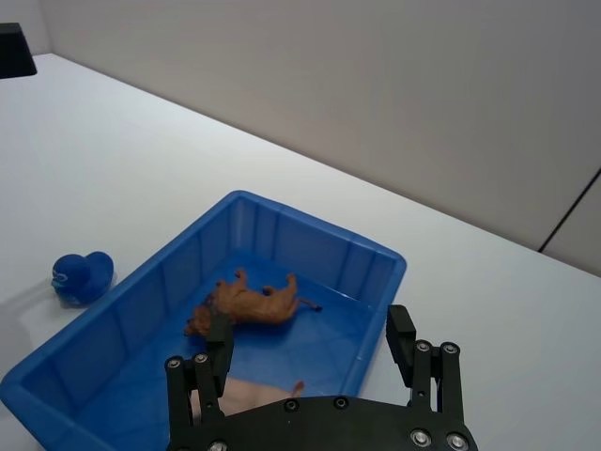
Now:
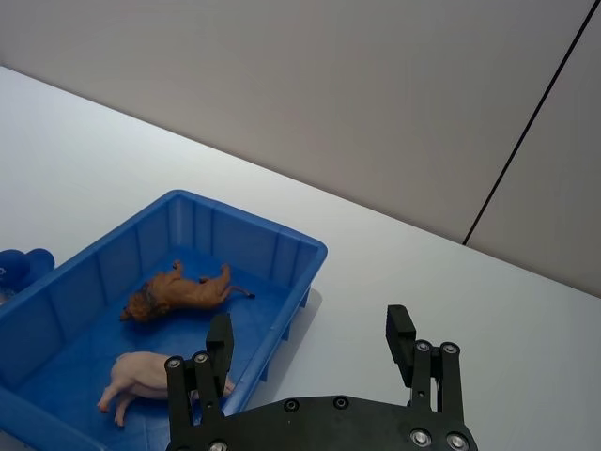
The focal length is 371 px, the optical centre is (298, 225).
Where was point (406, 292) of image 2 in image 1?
[484, 307]
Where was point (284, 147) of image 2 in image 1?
[342, 141]
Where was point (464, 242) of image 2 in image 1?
[540, 250]
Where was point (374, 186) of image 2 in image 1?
[441, 185]
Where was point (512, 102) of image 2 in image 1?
out of view
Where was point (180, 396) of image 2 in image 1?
on the gripper
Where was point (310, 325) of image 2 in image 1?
[383, 343]
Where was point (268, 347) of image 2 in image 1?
[356, 381]
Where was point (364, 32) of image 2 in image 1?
[444, 13]
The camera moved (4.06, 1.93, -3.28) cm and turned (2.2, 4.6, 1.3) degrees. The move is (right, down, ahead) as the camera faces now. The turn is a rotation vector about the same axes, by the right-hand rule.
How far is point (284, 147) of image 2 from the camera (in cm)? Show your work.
In image 1: (342, 141)
Lens distortion: small
Without the rotation = (342, 141) rotated by (-2.2, -4.6, -1.3) degrees = (310, 156)
Parallax in x = 310 - 284 = 26 px
Pixels from centre = 310 - 298 = 12 px
Depth = (focal length * move right - pixels from centre * move ahead) / parallax = (371 * 4.06 - 12 * (-3.28)) / 26 = (1506.26 - (-39.36)) / 26 = 1545.62 / 26 = 59.4 cm
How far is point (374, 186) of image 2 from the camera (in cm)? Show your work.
In image 1: (441, 185)
Lens distortion: small
Without the rotation = (441, 185) rotated by (-2.2, -4.6, -1.3) degrees = (407, 197)
Parallax in x = 407 - 374 = 33 px
Pixels from centre = 407 - 298 = 109 px
Depth = (focal length * move right - pixels from centre * move ahead) / parallax = (371 * 4.06 - 109 * (-3.28)) / 33 = (1506.26 - (-357.52)) / 33 = 1863.78 / 33 = 56.5 cm
